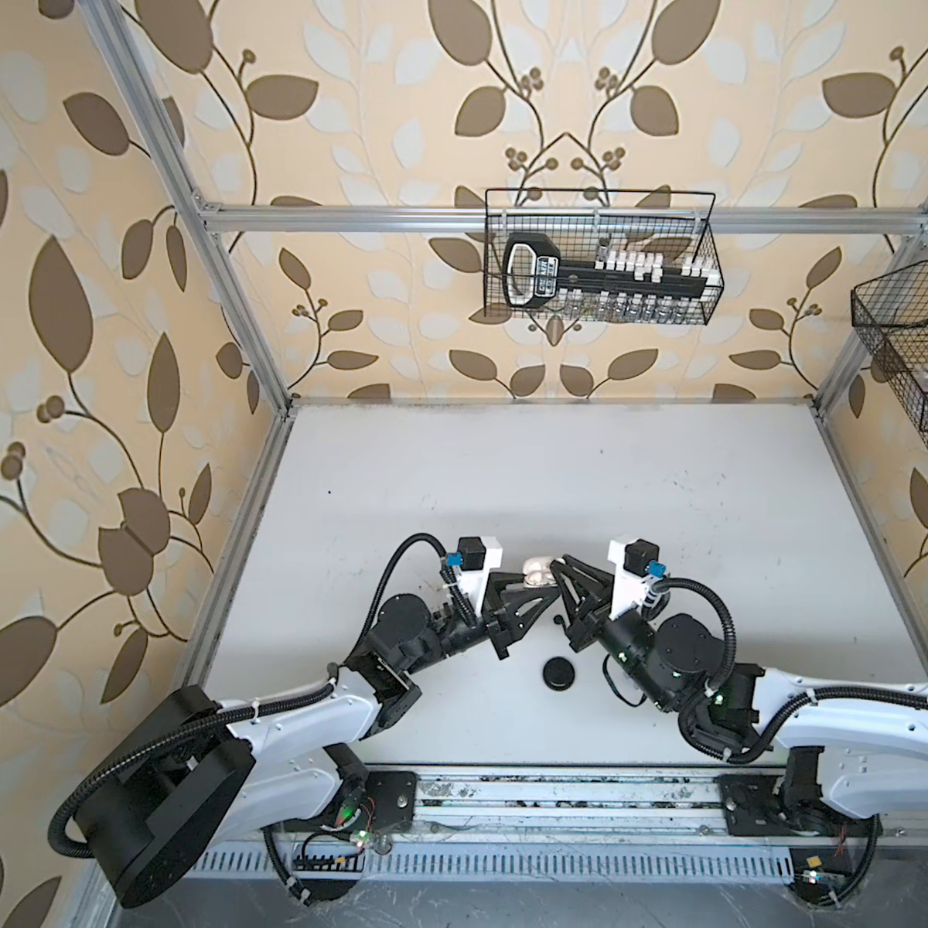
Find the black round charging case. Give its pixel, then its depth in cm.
(558, 673), 84.8 cm
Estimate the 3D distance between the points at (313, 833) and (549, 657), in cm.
38.3
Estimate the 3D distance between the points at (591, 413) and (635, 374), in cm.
12.3
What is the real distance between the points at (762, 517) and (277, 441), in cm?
99.7
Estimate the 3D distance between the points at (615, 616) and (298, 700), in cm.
33.2
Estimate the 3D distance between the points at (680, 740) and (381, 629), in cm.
33.0
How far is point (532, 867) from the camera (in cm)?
71.2
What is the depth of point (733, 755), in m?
0.568
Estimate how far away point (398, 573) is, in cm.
73.6
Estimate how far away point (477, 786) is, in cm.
77.3
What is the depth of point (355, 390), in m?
1.254
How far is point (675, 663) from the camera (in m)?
0.536
